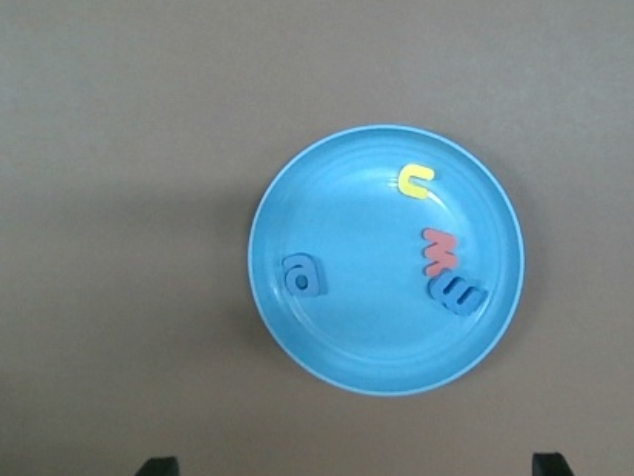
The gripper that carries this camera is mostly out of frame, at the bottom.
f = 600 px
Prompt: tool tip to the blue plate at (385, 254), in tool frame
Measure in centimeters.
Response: right 0.5, then up 2.1, then forward 28.3

